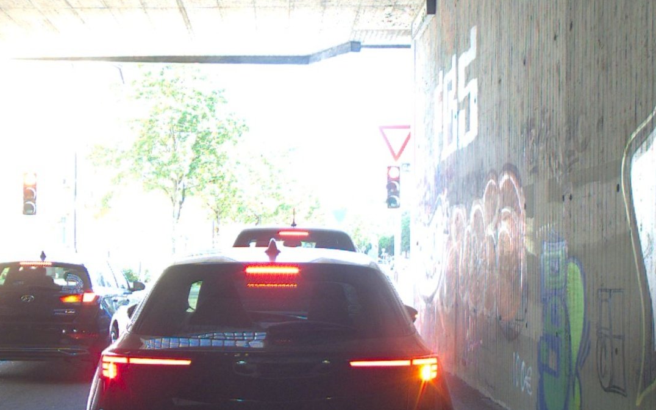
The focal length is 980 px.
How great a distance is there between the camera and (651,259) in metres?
5.87

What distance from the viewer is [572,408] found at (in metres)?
7.32

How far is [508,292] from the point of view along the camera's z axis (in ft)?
31.1

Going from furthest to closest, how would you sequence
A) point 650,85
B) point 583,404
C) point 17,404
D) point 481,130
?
point 481,130, point 17,404, point 583,404, point 650,85

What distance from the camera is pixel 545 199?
8.16 meters

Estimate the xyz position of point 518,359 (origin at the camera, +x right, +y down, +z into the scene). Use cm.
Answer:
(175, 135, 902)

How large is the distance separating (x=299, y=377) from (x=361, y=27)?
11803 mm

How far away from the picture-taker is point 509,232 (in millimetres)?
9454

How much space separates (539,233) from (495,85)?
2.20 metres

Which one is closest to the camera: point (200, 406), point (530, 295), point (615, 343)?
point (200, 406)

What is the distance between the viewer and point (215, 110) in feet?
179

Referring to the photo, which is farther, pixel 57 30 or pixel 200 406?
pixel 57 30

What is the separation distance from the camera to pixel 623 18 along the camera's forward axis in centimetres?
636

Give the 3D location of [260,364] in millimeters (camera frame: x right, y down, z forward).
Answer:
(-297, 669, 4303)

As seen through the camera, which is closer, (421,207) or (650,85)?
(650,85)

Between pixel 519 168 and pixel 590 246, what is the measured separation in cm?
217

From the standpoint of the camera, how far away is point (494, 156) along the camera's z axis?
10.1 meters

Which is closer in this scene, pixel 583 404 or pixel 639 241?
pixel 639 241

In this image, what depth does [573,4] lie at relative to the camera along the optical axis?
7470 mm

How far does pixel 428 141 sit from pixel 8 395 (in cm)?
694

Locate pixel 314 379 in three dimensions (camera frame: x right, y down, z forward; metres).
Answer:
(-0.06, 0.72, 4.25)

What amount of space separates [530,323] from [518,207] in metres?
1.09

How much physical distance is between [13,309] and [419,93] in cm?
713
